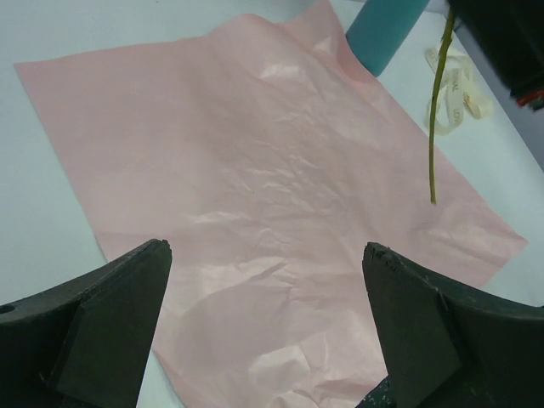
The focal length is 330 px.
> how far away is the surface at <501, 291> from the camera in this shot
approximately 51.4 cm
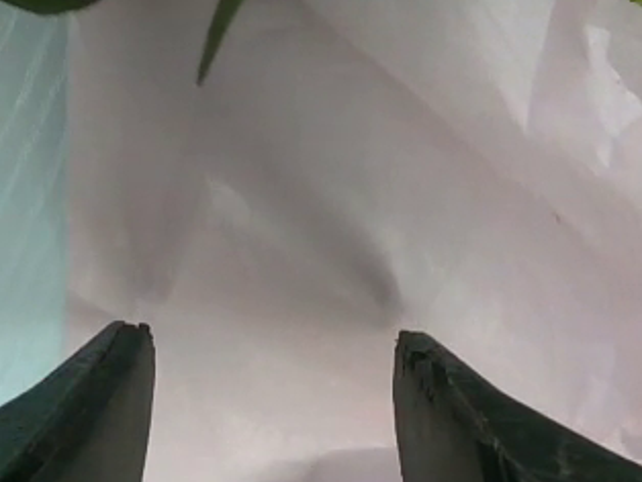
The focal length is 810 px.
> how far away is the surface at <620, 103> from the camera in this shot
approximately 15.8 cm
